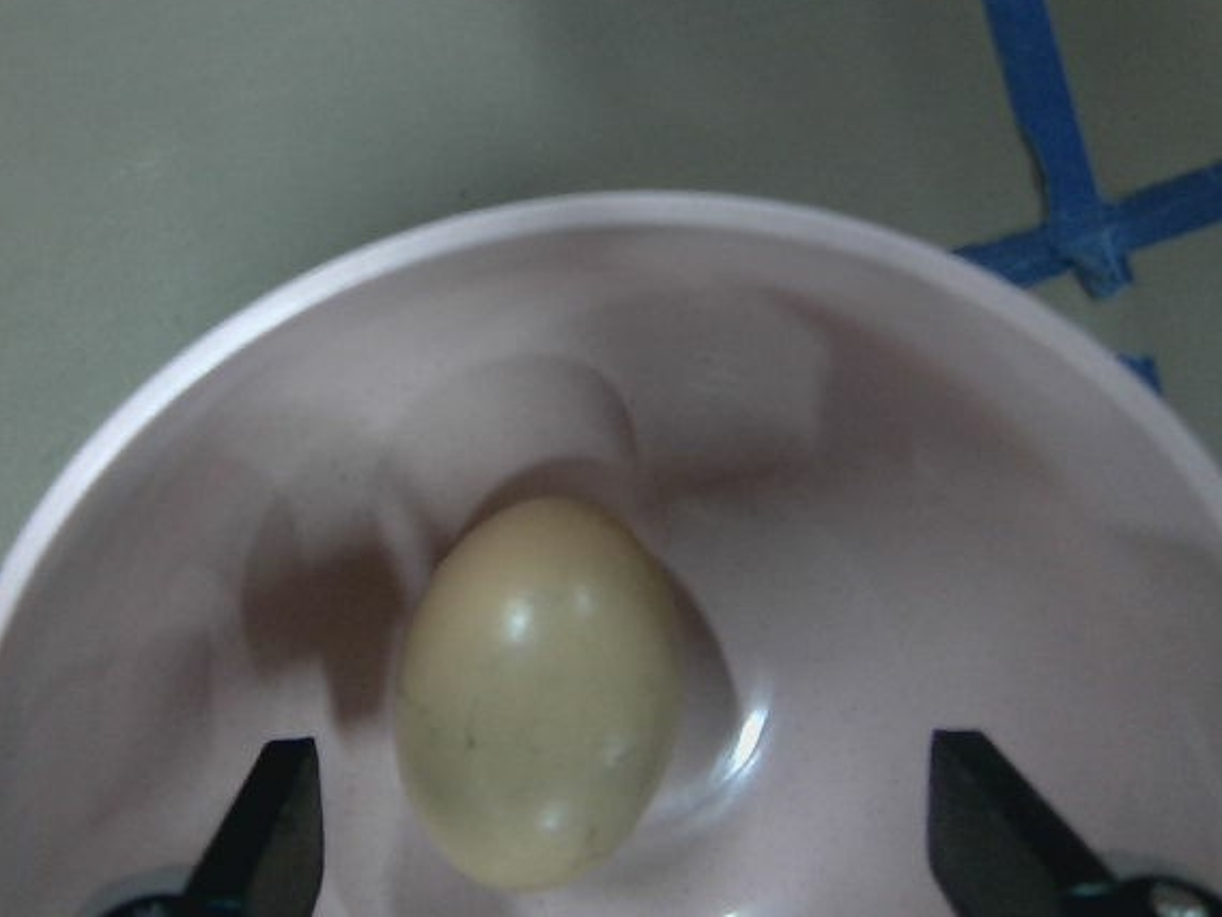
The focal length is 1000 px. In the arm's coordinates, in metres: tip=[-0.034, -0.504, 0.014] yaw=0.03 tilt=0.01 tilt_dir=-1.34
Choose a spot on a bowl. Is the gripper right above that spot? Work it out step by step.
Bowl: pixel (924, 517)
Spot straight below the gripper: (616, 761)
Gap right in the image ~ 0.052 m
Gap up in the image ~ 0.036 m
Image right, in the arm's axes = (cos(yaw), sin(yaw)) = (cos(0.03), sin(0.03)) = (1.000, 0.030)
Image up, in the arm's axes = (-sin(yaw), cos(yaw)) = (-0.030, 1.000)
Move = gap right * image right + gap up * image up = 0.052 * (1.000, 0.030) + 0.036 * (-0.030, 1.000) = (0.051, 0.038) m
New position = tip + move = (-0.034, -0.504) + (0.051, 0.038) = (0.017, -0.466) m
Distance to move = sqrt(0.051**2 + 0.038**2) = 0.064 m
Lined up (within 0.02 m)? 0.064 >= 0.02, so no
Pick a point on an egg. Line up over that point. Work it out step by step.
Egg: pixel (541, 664)
Spot straight below the gripper: (616, 761)
Gap right in the image ~ -0.012 m
Gap up in the image ~ 0.022 m
Image right, in the arm's axes = (cos(yaw), sin(yaw)) = (cos(0.03), sin(0.03)) = (1.000, 0.030)
Image up, in the arm's axes = (-sin(yaw), cos(yaw)) = (-0.030, 1.000)
Move = gap right * image right + gap up * image up = -0.012 * (1.000, 0.030) + 0.022 * (-0.030, 1.000) = (-0.013, 0.022) m
New position = tip + move = (-0.034, -0.504) + (-0.013, 0.022) = (-0.047, -0.482) m
Distance to move = sqrt((-0.013)**2 + 0.022**2) = 0.026 m
Lined up before the move (within 0.02 m)? 0.026 >= 0.02, so no
